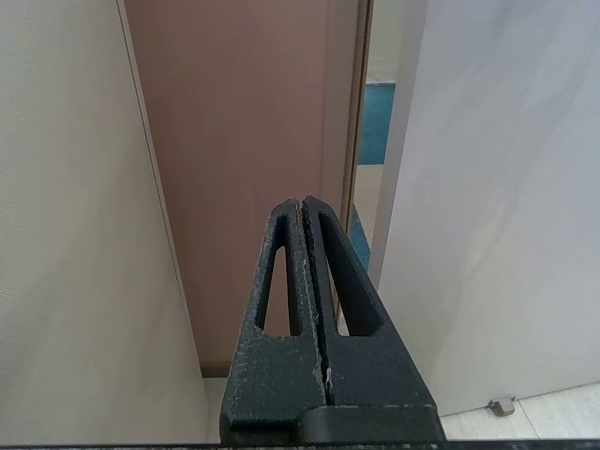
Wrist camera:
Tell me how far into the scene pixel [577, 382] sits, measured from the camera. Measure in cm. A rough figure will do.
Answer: 92 cm
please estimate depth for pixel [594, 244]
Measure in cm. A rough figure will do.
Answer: 66 cm
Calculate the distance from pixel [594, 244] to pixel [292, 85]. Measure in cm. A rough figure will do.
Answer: 52 cm
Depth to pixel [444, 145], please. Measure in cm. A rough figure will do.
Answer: 53 cm
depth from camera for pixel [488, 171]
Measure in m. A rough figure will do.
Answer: 0.56 m
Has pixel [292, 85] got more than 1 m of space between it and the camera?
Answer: nope
